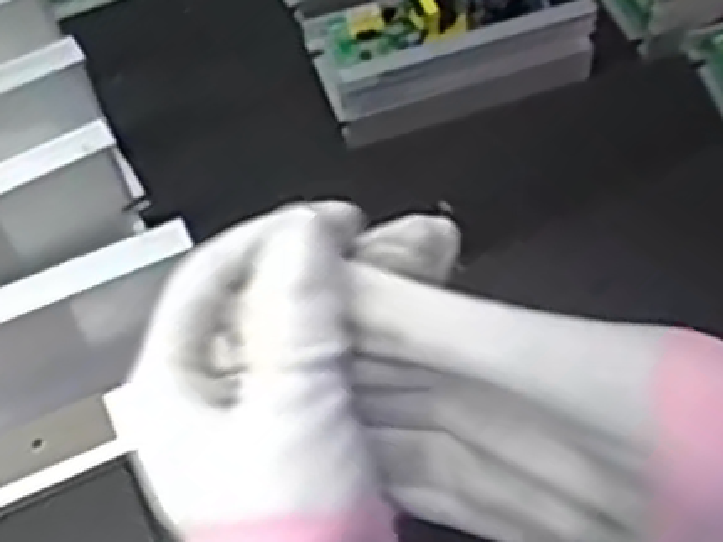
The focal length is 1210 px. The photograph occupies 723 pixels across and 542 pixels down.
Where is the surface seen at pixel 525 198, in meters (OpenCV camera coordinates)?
(0.080, -0.035, 0.583)

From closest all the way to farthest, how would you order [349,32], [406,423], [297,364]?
[297,364], [406,423], [349,32]

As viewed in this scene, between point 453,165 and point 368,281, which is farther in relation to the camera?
point 453,165

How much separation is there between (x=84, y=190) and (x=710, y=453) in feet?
1.113

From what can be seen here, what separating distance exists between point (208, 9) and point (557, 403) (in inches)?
14.79

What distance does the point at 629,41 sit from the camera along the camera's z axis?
61.7cm

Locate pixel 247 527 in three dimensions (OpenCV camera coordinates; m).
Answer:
(-0.030, 0.067, 0.322)

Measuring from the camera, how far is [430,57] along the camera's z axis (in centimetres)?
56.8

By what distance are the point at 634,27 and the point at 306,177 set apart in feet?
0.636

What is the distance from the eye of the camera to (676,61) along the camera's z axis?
0.603 meters

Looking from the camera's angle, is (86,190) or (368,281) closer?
(368,281)

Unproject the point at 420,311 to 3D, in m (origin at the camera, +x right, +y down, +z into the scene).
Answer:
(0.016, 0.011, 0.328)

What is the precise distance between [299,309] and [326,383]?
0.068 ft

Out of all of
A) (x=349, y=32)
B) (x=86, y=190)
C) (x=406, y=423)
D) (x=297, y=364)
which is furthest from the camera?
(x=349, y=32)

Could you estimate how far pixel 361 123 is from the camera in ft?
1.942

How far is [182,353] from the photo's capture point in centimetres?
33.4

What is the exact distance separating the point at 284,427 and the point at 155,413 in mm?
39

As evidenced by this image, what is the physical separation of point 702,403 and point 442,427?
0.076 metres

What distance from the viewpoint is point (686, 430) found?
31.8 cm

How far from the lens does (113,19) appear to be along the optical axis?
2.061 ft

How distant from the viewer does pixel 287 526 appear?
1.043ft

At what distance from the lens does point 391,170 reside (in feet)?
1.902

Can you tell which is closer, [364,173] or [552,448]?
[552,448]
